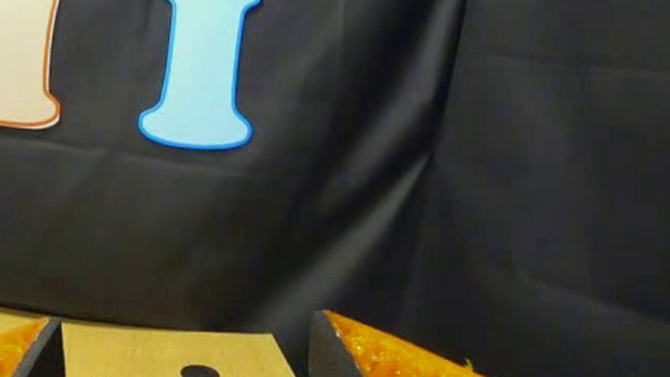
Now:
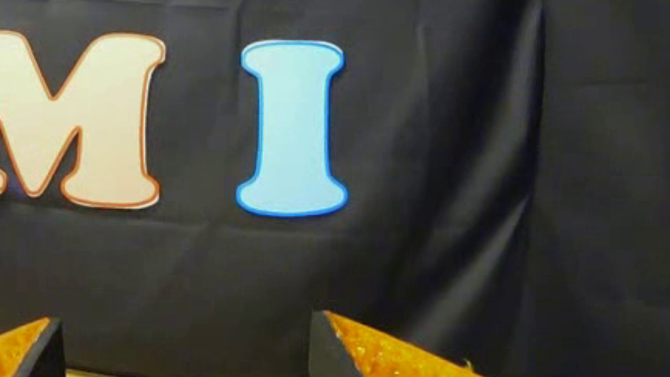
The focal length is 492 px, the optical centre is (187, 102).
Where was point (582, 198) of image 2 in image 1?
[486, 162]
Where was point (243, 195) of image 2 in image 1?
[145, 122]
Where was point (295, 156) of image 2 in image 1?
[202, 87]
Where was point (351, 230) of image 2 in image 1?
[250, 169]
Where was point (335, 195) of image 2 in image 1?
[239, 130]
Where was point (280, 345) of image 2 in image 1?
[176, 283]
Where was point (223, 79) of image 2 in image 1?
[136, 1]
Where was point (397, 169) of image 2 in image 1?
[303, 111]
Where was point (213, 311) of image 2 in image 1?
[106, 242]
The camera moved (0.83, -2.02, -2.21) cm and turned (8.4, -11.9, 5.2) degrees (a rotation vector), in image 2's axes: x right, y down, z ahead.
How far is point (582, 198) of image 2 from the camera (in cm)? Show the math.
Same point in image 1: (486, 162)
Lens distortion: too large to triangulate
Estimated depth ~ 60.0 cm
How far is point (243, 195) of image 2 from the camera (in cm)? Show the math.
Same point in image 1: (145, 122)
Lens distortion: too large to triangulate
Estimated depth ~ 71.8 cm
